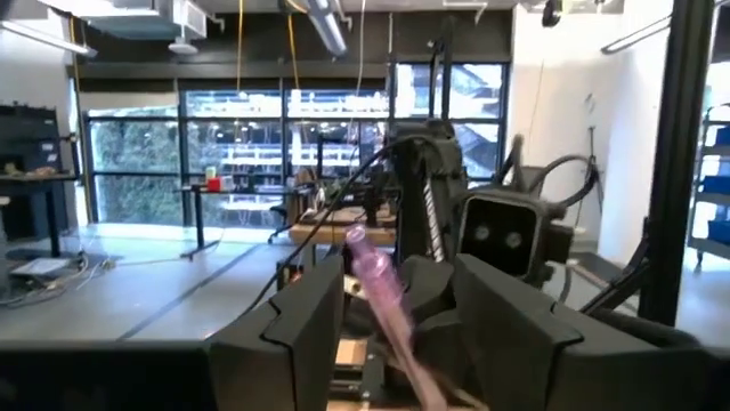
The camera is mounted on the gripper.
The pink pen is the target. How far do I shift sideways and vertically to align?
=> Left: 0.8 cm / up: 0.8 cm.
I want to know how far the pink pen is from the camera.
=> 9.6 cm.
